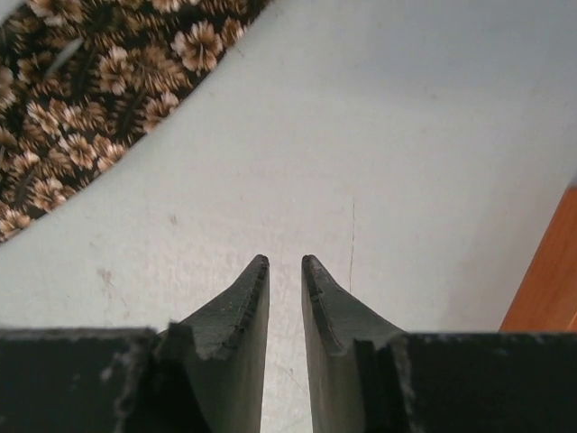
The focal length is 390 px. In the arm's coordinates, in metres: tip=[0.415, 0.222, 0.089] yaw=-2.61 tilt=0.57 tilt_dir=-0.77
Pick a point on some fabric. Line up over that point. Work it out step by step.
Fabric: at (47, 121)
Where the gripper would land: (309, 201)
Gap right in the image: about -0.150 m
Gap up in the image: about 0.048 m
Image right, in the arm's axes = (cos(yaw), sin(yaw)) = (cos(-2.61), sin(-2.61)) = (-0.862, -0.507)
Image up, in the arm's axes = (-sin(yaw), cos(yaw)) = (0.507, -0.862)
Move = gap right * image right + gap up * image up = -0.150 * (-0.862, -0.507) + 0.048 * (0.507, -0.862) = (0.154, 0.035) m
Goal = tip + move = (0.415, 0.222) + (0.154, 0.035) = (0.569, 0.257) m
Distance to move = sqrt(0.154^2 + 0.035^2) = 0.158 m
Lined up already (within 0.02 m)? 0.158 >= 0.02, so no
